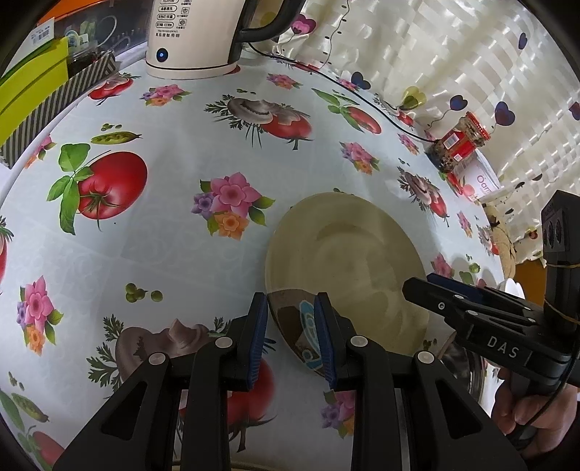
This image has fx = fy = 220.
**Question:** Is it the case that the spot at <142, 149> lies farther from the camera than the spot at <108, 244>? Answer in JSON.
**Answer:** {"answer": true}

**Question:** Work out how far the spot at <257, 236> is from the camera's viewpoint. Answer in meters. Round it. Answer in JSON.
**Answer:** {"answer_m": 0.16}

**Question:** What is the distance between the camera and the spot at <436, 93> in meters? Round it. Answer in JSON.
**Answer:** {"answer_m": 0.30}

